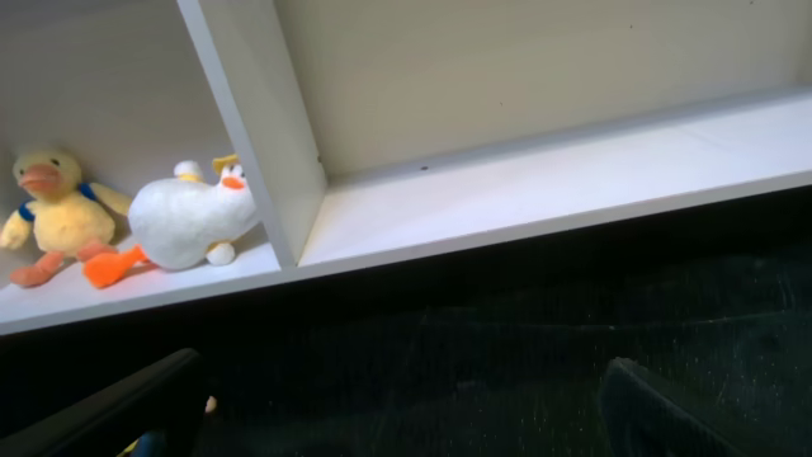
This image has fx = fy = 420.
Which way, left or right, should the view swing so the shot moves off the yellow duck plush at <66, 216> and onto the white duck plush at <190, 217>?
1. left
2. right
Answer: 2. right
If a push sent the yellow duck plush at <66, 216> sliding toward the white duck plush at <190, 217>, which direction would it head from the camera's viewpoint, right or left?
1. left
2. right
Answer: 2. right
